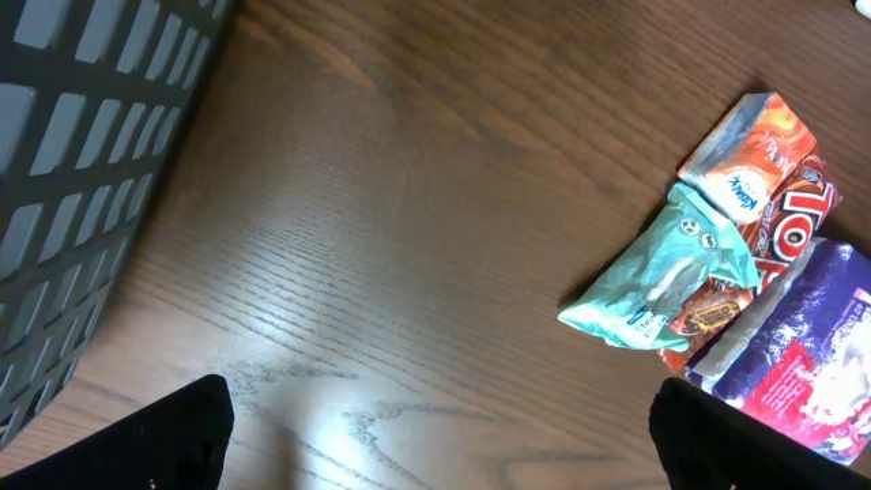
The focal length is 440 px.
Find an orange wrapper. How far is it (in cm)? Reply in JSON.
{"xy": [751, 151], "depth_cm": 27.9}
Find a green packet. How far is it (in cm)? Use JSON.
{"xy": [690, 249], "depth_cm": 28.1}
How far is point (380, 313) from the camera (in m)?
0.30
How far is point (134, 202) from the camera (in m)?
0.24
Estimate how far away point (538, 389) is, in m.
0.33
